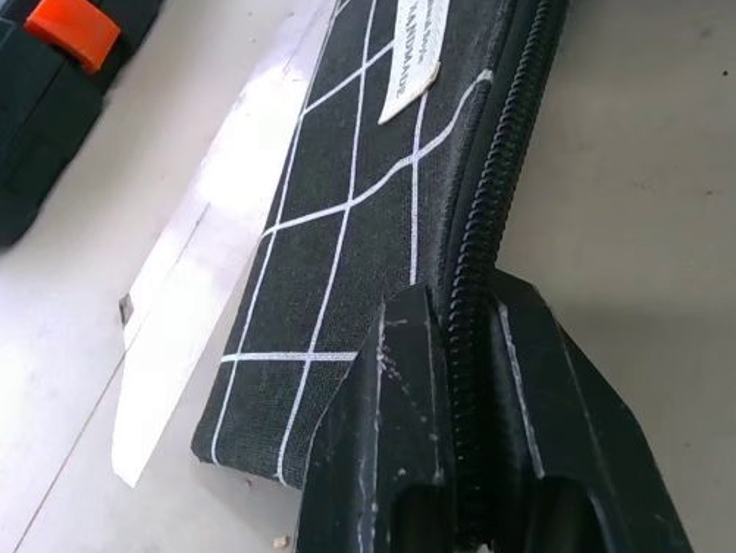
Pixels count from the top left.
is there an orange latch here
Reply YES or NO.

YES.

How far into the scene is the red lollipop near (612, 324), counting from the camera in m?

No red lollipop in this image.

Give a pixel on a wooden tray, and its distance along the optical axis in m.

Wooden tray not found.

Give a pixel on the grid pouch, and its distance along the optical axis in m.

(372, 196), 0.143 m

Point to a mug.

Not in this picture.

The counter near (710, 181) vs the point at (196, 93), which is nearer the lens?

counter near (710, 181)

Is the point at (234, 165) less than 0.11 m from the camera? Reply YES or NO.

NO.

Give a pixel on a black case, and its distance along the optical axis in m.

(19, 77), 0.276 m

